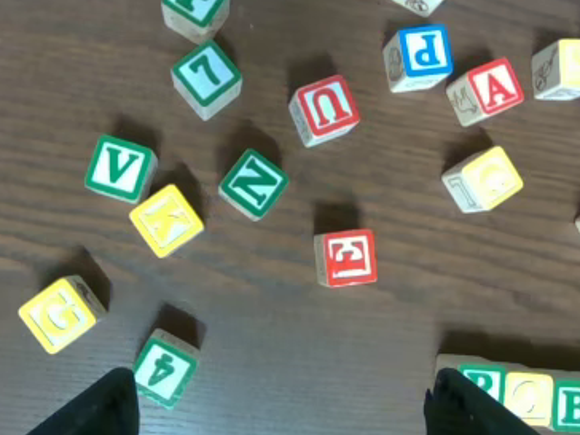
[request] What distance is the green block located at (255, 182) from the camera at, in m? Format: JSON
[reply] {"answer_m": 0.291}
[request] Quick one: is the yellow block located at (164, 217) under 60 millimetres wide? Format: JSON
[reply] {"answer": true}
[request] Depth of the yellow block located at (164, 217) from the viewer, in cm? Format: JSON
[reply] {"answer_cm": 28.4}
